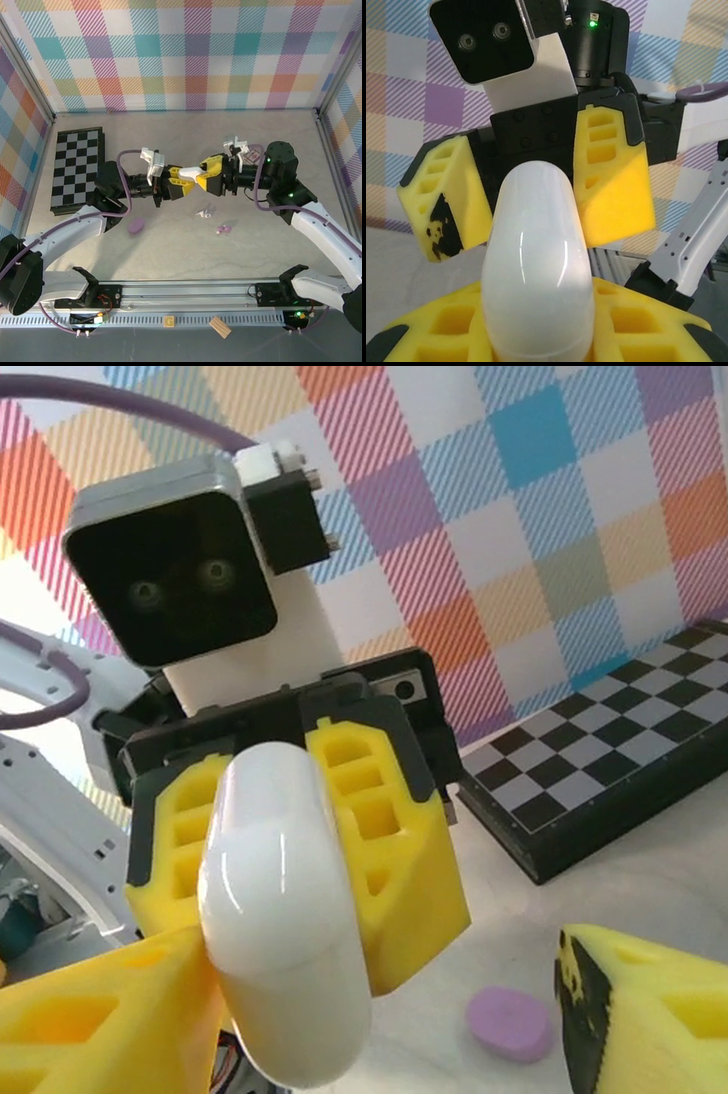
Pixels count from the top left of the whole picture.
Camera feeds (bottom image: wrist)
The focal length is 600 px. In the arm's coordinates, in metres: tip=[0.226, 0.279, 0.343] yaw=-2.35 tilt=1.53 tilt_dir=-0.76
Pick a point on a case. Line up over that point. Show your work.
Case: at (281, 927)
Going straight down, the gripper lands at: (389, 956)
Offset right in the image: about -0.008 m
Offset up in the image: about -0.008 m, after correcting for the viewing angle (in raw pixels, the point is above the landing spot)
Image right, in the arm's axes = (cos(yaw), sin(yaw)) = (cos(-2.35), sin(-2.35)) = (-0.703, -0.711)
Image up, in the arm's axes = (-sin(yaw), cos(yaw)) = (0.711, -0.703)
Move = offset right * image right + offset up * image up = -0.008 * (-0.703, -0.711) + (-0.008) * (0.711, -0.703) = (0.000, 0.011) m
Goal = tip + move = (0.226, 0.279) + (0.000, 0.011) = (0.226, 0.290) m
Length of the move = sqrt(0.000^2 + 0.011^2) = 0.011 m
Lined up before the move (within 0.02 m)? 0.011 < 0.02, so yes
